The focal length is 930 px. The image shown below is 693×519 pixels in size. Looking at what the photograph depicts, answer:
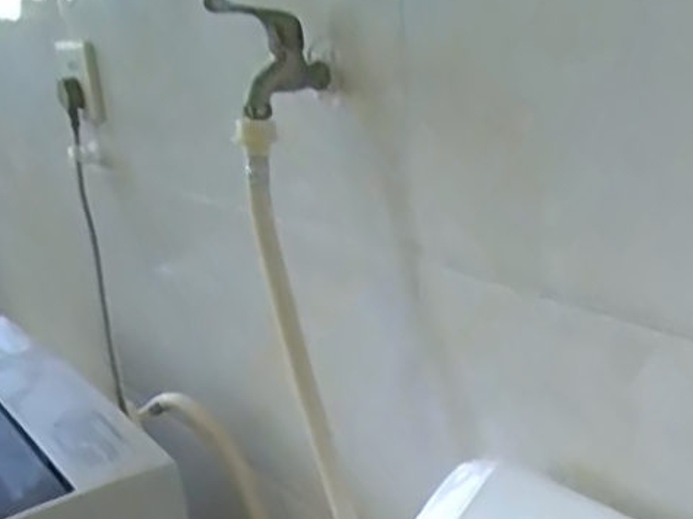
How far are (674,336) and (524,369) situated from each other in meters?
0.110

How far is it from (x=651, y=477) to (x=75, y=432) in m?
0.538

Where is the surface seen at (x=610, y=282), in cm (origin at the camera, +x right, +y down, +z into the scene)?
(15.4, 1.4, 54.0)

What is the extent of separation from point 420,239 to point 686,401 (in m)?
0.226

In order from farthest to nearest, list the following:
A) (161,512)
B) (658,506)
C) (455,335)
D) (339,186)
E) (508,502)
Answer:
(161,512) → (339,186) → (455,335) → (508,502) → (658,506)

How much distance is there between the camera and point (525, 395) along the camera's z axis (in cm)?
59.8

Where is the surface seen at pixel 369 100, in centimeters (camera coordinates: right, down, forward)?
(1.7, -11.5, 68.0)

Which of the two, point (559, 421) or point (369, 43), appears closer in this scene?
point (559, 421)

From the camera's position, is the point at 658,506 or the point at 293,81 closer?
the point at 658,506

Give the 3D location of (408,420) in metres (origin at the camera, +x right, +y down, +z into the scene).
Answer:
(0.053, 0.138, 0.794)

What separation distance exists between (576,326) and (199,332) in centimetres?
96.0

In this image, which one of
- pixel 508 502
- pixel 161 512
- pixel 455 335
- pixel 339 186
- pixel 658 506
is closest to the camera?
pixel 658 506

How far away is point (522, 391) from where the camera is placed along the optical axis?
1.967 ft

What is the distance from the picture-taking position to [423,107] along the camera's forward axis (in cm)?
64.7

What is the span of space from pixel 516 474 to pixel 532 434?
1.06 inches

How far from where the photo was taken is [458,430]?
80.0 centimetres

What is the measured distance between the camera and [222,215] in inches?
53.24

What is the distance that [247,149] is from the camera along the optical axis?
2.191ft

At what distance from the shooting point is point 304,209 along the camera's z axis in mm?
723

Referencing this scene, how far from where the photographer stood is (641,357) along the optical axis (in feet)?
1.740

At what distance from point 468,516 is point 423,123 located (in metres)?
0.267

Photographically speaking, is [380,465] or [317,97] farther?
[380,465]

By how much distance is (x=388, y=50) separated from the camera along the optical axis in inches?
25.61
